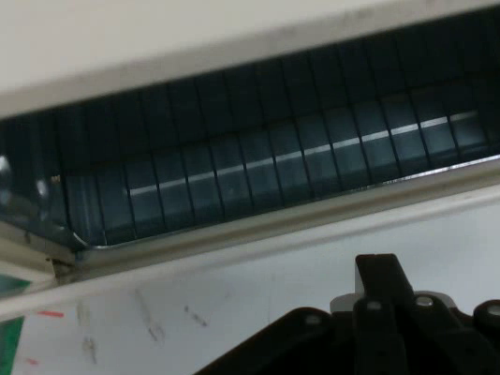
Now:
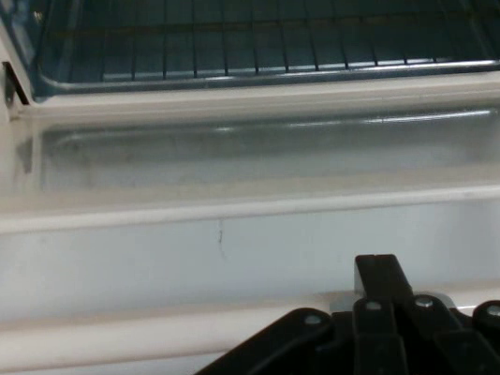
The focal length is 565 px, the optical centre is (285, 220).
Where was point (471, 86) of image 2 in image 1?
[498, 170]
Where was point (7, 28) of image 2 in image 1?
[40, 235]
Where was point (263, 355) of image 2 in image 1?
on the gripper
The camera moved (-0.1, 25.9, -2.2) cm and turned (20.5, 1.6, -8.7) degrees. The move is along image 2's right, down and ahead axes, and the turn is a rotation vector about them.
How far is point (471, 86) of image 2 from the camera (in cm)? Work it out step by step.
Match in image 1: (498, 170)
Lens distortion: small
Without the rotation = (498, 170) rotated by (-20.5, -1.6, 8.7) degrees = (478, 408)
Parallax in y = 408 - 86 = 322 px
Pixels from centre = 408 - 220 = 188 px
Depth = (focal length * move down - pixels from centre * move ahead) / parallax = (565 * 25.9 - 188 * (-2.2)) / 322 = (14633.5 - (-413.6)) / 322 = 15047.1 / 322 = 46.7 cm
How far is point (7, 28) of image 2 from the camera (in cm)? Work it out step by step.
Match in image 1: (40, 235)
Lens distortion: small
Without the rotation = (40, 235) rotated by (-20.5, -1.6, 8.7) degrees = (-11, 406)
Parallax in y = 406 - 28 = 378 px
Pixels from centre = 406 - 220 = 186 px
Depth = (focal length * move down - pixels from centre * move ahead) / parallax = (565 * 25.9 - 186 * (-2.2)) / 378 = (14633.5 - (-409.2)) / 378 = 15042.7 / 378 = 39.8 cm
